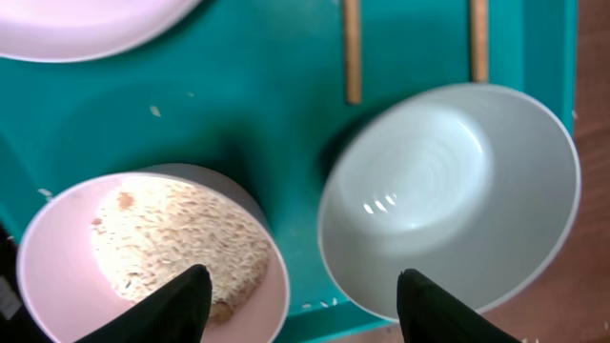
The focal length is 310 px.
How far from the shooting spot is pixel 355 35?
0.15 metres

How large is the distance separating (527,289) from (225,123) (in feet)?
0.78

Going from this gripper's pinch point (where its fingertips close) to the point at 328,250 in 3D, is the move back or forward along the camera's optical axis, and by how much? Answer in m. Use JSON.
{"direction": "forward", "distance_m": 0.046}

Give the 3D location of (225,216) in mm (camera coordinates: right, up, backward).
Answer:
(-44, -24, -169)

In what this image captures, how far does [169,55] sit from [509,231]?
0.20 meters

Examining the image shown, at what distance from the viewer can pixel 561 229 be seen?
0.479ft

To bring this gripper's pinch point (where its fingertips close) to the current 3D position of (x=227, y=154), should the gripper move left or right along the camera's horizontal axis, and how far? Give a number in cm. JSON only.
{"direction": "left", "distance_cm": 4.2}

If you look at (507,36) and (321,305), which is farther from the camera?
(321,305)

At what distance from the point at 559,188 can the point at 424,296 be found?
11.4 cm

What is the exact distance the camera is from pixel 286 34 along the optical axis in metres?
0.15

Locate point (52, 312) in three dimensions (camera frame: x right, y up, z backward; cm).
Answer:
(-11.7, -6.4, -14.1)

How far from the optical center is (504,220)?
6.61 inches

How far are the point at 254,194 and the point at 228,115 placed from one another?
4.7cm

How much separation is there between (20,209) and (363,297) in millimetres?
189

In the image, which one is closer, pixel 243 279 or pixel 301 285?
pixel 243 279

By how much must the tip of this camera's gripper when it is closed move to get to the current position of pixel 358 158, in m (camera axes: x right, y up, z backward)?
(0.029, 0.041, -0.068)

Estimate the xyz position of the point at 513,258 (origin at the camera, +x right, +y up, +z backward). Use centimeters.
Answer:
(10.8, -4.5, -16.0)

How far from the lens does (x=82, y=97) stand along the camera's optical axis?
6.14 inches

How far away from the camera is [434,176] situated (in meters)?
0.18

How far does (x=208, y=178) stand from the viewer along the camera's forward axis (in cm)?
14.6

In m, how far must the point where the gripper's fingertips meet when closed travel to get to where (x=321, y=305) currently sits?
0.13

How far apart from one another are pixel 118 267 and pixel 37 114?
89 mm

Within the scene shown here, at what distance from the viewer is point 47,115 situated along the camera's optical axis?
6.21 inches

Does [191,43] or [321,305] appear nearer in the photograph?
[191,43]

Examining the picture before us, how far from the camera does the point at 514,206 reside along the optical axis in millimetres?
163
